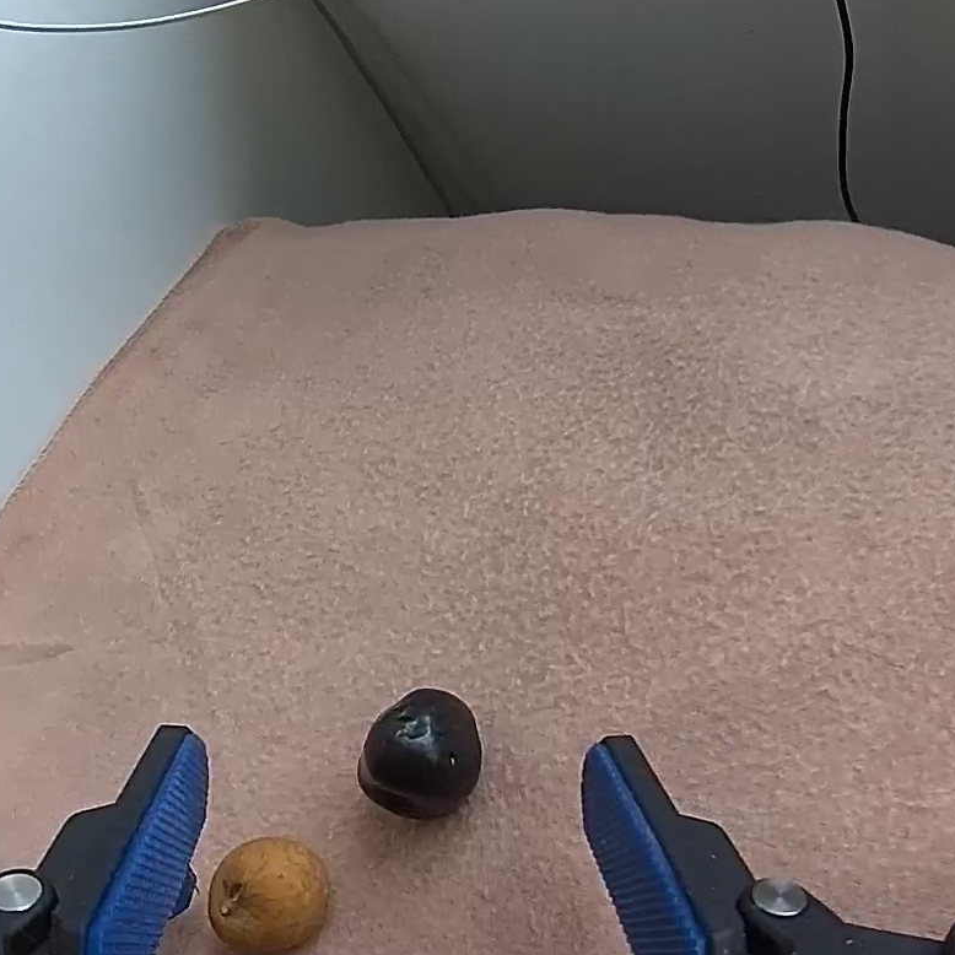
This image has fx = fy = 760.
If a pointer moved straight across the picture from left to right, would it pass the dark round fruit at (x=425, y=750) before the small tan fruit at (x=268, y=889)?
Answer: no
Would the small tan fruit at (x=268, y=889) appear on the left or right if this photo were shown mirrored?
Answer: right
